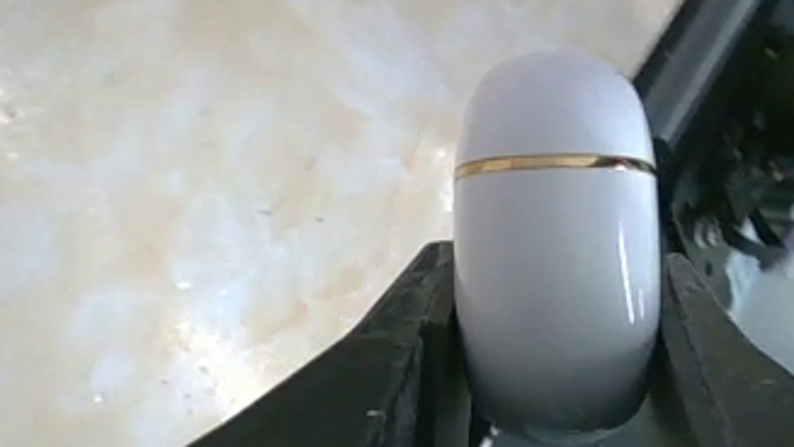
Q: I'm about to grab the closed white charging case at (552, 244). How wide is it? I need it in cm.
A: ~2cm.
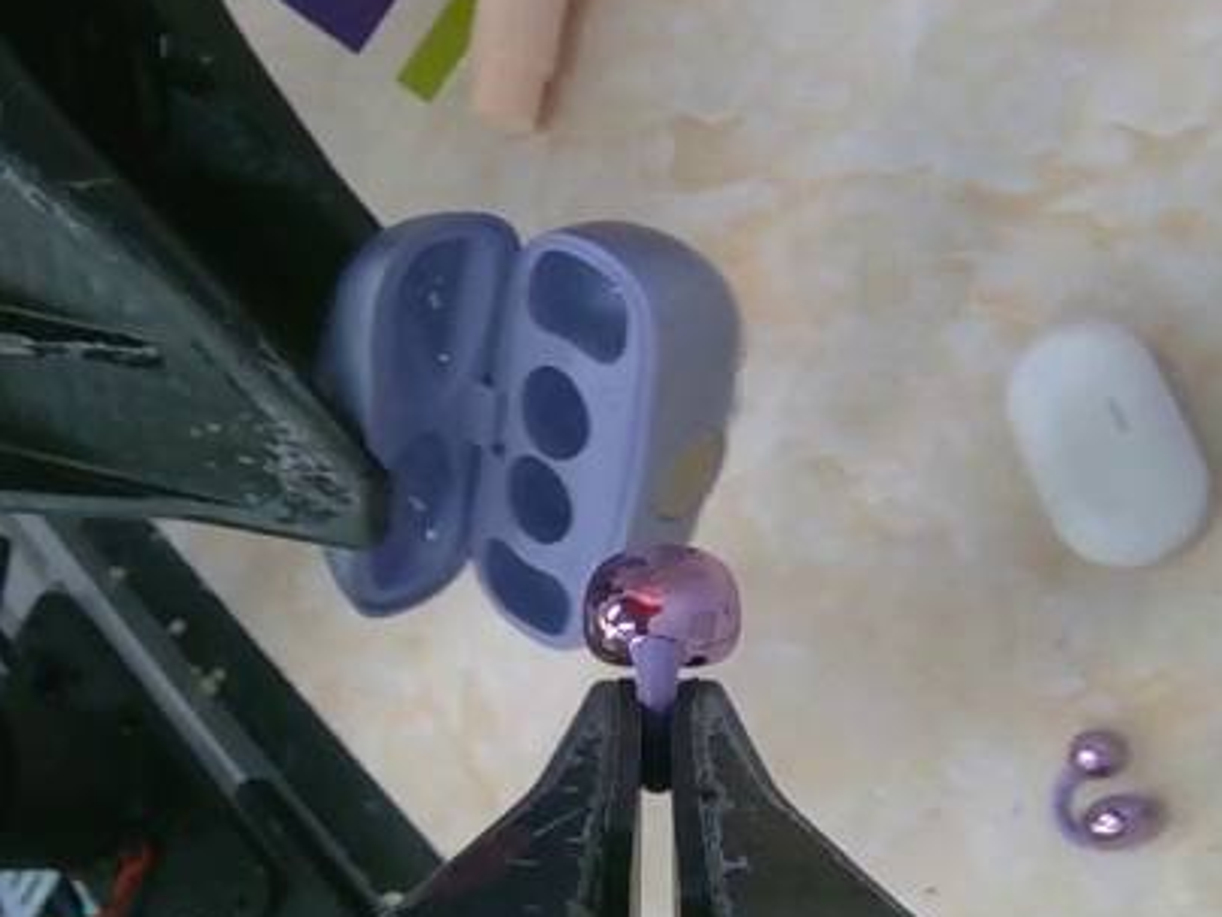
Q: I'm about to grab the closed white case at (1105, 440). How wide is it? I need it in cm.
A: ~4cm.
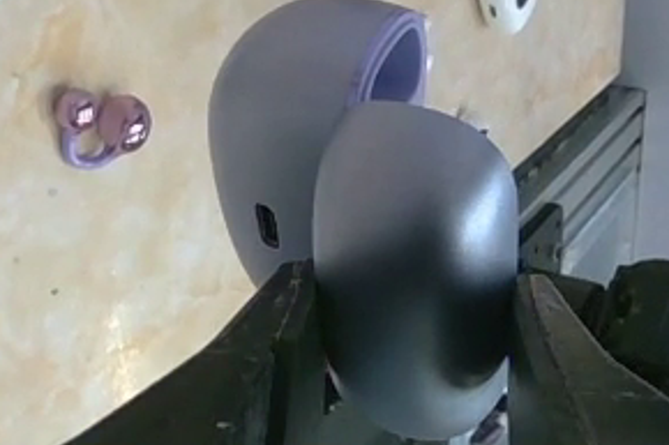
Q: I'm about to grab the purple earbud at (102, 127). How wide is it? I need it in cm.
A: ~3cm.
